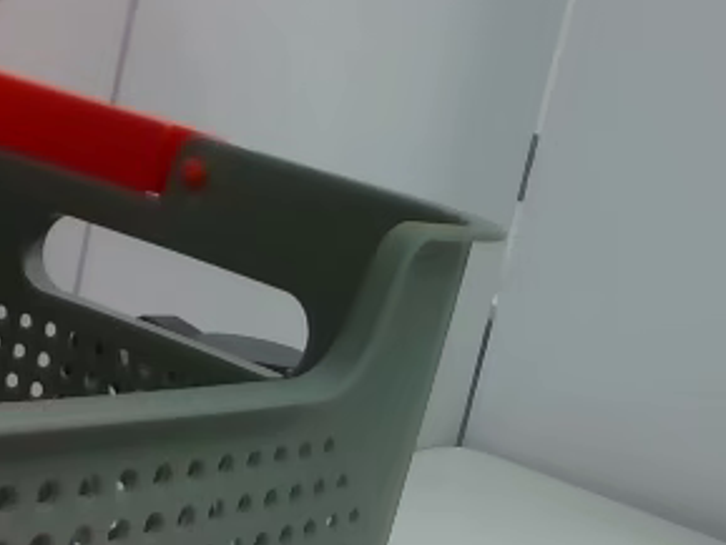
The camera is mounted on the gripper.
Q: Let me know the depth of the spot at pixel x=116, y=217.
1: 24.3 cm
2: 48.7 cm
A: 2
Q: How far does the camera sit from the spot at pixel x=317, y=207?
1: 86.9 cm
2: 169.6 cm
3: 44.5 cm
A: 3
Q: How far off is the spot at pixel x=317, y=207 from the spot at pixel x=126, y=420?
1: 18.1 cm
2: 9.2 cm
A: 1
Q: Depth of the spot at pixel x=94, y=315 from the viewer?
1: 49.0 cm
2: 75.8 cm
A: 1
